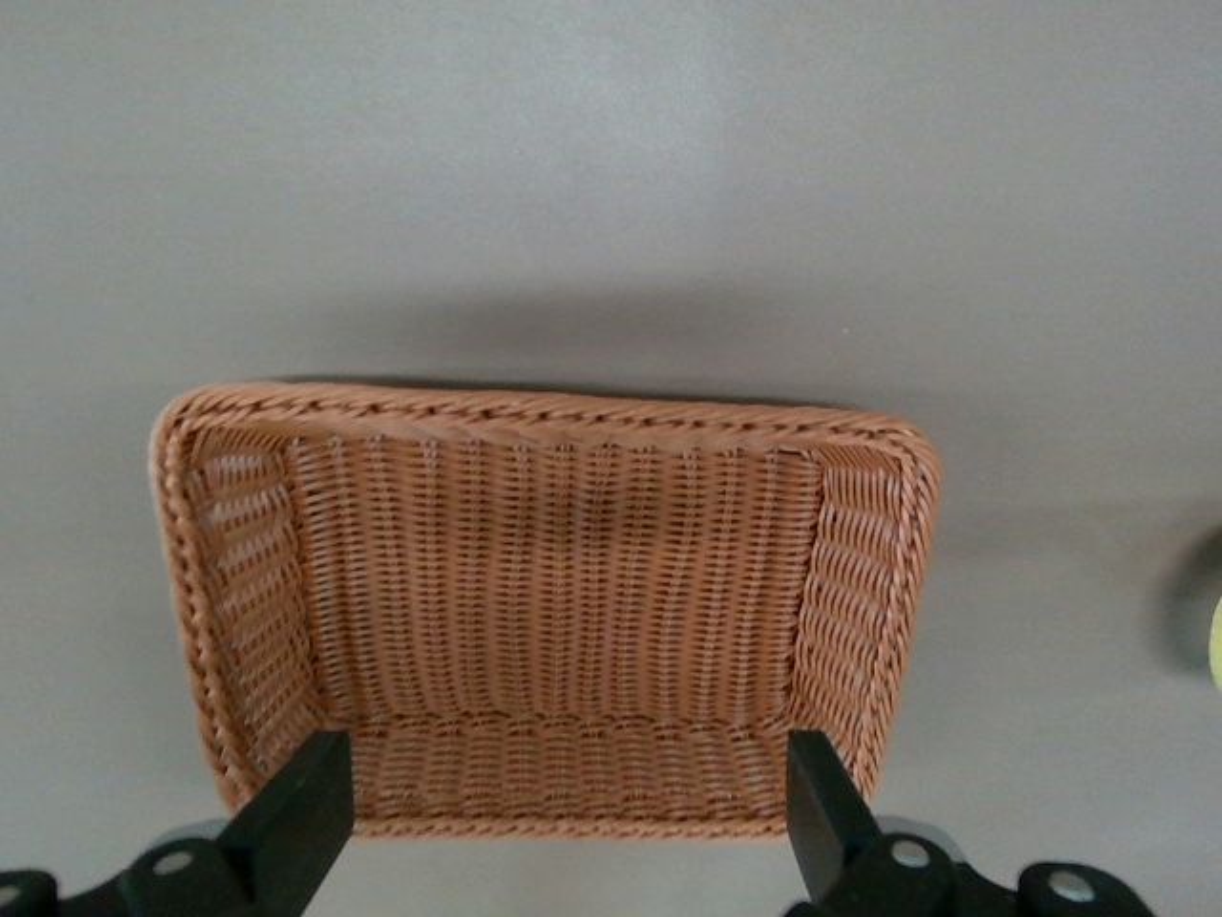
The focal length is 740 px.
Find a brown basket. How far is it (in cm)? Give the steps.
Location: (869, 574)
Opposite edges: (174, 602), (910, 632)
Size in the image = sqrt((910 - 174)^2 + (632 - 602)^2) = 737 px
Real size ≈ 34.1 cm
Distance from the camera = focal length * real size / size in the image = 740 * 34.1 / 737 = 34.2 cm
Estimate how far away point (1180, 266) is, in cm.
36.3
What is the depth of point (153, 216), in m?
0.331
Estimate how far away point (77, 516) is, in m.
0.378
